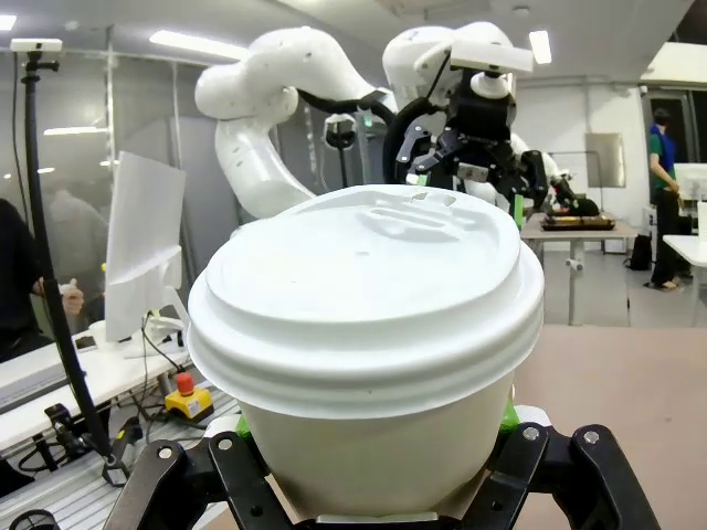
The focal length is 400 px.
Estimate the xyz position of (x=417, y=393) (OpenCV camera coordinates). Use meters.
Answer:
(0.011, 0.019, 0.063)

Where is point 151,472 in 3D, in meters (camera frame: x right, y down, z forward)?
(-0.049, 0.049, 0.083)

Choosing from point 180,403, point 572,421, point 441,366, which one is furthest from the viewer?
point 180,403

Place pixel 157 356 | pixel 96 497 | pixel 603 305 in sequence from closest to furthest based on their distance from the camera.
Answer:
pixel 96 497 < pixel 157 356 < pixel 603 305

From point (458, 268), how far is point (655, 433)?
17.91 inches

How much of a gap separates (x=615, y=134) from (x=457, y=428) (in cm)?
645.0

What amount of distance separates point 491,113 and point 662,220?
426.2cm

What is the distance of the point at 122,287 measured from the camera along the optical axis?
68.0 centimetres

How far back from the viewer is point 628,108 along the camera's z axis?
4.60 metres

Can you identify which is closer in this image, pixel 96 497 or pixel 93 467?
pixel 96 497

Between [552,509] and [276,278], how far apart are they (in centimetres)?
35.6

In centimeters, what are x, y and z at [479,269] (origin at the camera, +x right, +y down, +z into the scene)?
(2.5, -0.1, 7.6)

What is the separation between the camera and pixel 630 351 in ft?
1.78

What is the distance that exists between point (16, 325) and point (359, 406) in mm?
1435

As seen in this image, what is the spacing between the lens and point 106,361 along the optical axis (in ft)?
2.87

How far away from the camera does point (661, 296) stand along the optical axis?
3.08m

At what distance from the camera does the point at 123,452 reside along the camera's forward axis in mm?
604

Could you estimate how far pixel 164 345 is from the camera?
93.0 centimetres

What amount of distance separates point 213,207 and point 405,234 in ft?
12.39

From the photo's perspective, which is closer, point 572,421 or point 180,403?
point 572,421

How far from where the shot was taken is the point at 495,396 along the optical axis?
0.08m

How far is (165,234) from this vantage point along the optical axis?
3.477 ft
